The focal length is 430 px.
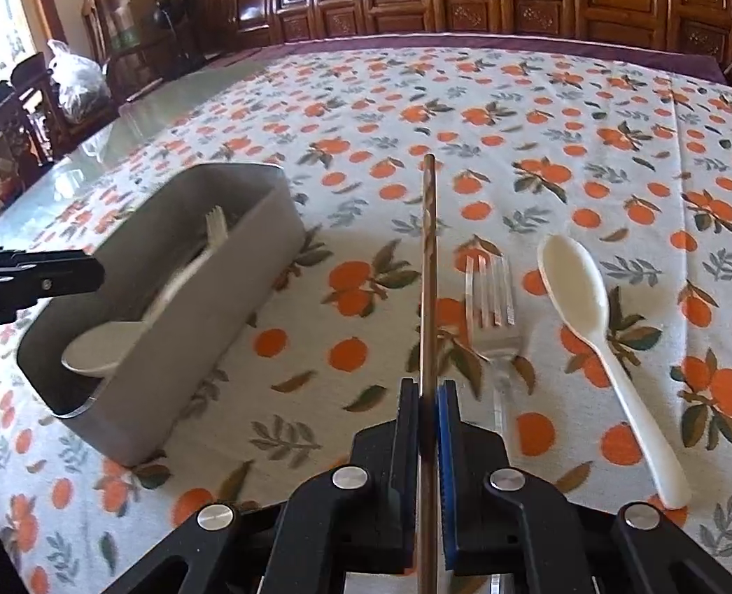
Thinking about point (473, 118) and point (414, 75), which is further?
point (414, 75)

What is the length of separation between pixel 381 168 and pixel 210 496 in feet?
0.92

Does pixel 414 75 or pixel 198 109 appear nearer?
pixel 414 75

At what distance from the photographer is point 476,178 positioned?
0.32 meters

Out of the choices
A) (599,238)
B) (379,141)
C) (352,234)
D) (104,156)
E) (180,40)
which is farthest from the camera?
(180,40)

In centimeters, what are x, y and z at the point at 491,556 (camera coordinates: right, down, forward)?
(2.0, 4.5, 6.3)

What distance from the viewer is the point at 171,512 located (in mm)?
181

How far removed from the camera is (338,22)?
1339 millimetres

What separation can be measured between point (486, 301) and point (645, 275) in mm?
99

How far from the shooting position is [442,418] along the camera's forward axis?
3.98 inches

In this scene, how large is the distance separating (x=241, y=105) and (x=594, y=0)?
99.4 centimetres

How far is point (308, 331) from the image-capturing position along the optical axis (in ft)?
0.80

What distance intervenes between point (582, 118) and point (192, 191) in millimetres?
368

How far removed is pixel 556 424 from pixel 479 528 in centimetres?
12.3

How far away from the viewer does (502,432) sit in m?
0.18

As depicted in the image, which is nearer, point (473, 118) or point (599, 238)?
point (599, 238)

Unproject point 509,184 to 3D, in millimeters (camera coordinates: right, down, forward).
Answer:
(105, -84, 302)

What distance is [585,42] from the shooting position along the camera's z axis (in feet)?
2.92

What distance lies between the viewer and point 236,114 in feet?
1.84

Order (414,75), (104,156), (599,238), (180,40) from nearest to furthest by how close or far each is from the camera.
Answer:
(599,238) < (414,75) < (104,156) < (180,40)

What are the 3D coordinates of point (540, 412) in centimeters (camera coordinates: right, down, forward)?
(7.7, 5.3, 17.7)

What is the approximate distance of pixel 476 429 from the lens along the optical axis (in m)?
0.10

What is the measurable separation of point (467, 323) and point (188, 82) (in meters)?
0.96
